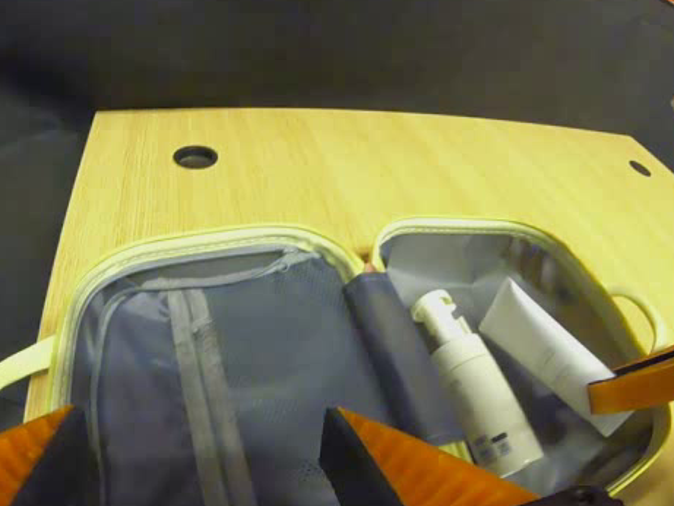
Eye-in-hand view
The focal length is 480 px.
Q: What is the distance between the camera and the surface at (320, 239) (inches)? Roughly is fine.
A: 16 in.
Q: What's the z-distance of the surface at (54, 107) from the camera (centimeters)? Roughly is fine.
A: 56 cm.
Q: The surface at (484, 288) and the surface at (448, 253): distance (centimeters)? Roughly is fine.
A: 6 cm.
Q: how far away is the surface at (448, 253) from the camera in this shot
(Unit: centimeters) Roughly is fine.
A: 46 cm.
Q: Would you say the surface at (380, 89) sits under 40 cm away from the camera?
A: No.
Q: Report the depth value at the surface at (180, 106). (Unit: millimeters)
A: 645 mm.
